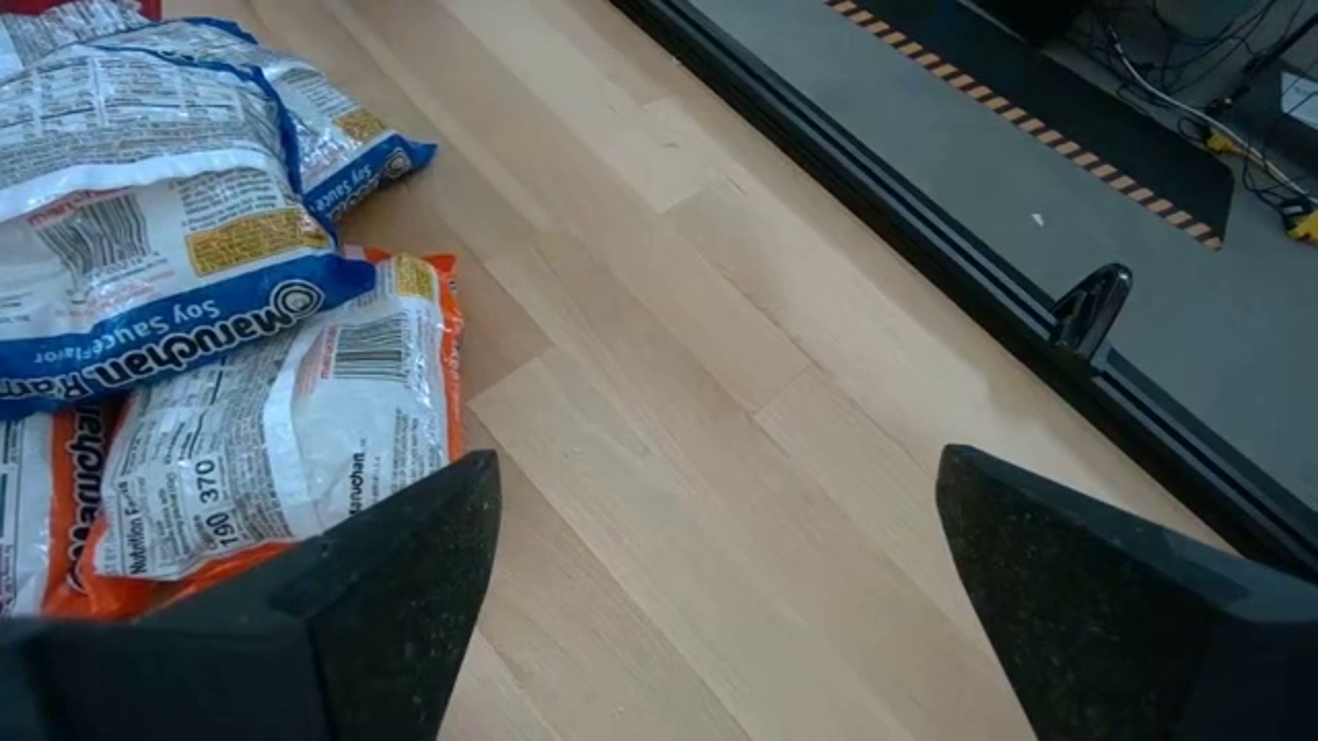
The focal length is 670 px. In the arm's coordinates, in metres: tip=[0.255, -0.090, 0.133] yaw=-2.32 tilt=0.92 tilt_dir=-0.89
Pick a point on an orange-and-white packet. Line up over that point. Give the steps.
Orange-and-white packet: pixel (268, 445)
Spot straight below the gripper: (608, 637)
Error right in the image ≈ -0.107 m
Error up in the image ≈ 0.039 m
Image right, in the arm's axes = (cos(yaw), sin(yaw)) = (cos(-2.32), sin(-2.32)) = (-0.681, -0.732)
Image up, in the arm's axes = (-sin(yaw), cos(yaw)) = (0.732, -0.681)
Move = error right × image right + error up × image up = -0.107 × (-0.681, -0.732) + 0.039 × (0.732, -0.681) = (0.101, 0.052) m
New position = tip + move = (0.255, -0.090) + (0.101, 0.052) = (0.356, -0.038) m
Length of the move = √(0.101² + 0.052²) = 0.114 m
Lined up to begin with (within 0.02 m)? 0.114 ≥ 0.02, so no
